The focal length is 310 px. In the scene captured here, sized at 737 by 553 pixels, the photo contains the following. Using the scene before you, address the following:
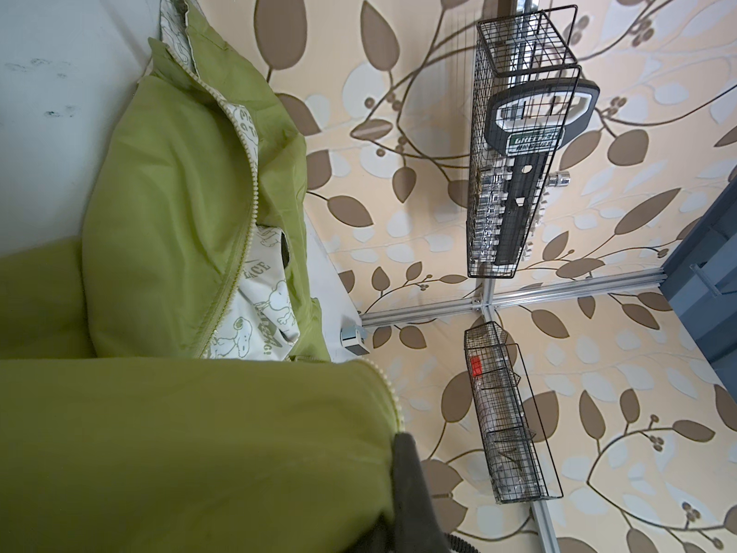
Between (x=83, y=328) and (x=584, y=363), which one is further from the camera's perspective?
(x=584, y=363)

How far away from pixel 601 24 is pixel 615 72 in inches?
3.40

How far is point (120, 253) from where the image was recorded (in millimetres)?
222

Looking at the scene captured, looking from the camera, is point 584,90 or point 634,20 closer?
point 584,90

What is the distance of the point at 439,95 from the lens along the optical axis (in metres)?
0.508

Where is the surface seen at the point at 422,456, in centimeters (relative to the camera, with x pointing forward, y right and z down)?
(81.1, 14.7, 44.9)

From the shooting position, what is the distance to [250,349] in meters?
0.321

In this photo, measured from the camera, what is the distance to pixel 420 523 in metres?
0.065

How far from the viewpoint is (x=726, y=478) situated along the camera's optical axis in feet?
2.037

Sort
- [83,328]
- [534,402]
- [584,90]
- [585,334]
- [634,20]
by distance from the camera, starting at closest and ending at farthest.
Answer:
[83,328] < [584,90] < [634,20] < [534,402] < [585,334]

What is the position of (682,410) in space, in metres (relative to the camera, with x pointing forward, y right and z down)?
(0.707, 0.786, 0.313)

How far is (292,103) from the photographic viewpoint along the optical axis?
52.6cm

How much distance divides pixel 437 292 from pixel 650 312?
63.1 cm

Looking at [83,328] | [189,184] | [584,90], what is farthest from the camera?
[584,90]

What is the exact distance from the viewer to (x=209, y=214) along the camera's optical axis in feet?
0.895

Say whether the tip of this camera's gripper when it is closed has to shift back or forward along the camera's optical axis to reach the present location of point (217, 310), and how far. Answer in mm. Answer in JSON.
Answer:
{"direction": "forward", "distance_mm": 170}

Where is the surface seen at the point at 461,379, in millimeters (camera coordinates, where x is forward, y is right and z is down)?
(890, 279, 286)

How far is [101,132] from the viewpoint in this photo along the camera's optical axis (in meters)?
0.253

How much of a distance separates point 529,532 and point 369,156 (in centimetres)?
84.6

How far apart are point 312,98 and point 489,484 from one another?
87.9cm

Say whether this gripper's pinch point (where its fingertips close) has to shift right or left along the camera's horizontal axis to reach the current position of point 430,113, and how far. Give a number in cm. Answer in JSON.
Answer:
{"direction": "right", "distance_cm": 10.5}

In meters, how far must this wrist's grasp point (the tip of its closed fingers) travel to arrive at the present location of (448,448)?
0.832

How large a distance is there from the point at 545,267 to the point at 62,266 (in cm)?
97.3

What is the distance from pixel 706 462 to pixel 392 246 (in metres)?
0.863

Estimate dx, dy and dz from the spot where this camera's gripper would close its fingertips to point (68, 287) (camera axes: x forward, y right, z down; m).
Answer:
(0.121, -0.199, -0.044)

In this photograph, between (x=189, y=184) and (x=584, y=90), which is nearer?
(x=189, y=184)

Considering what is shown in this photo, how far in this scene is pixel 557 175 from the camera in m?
0.433
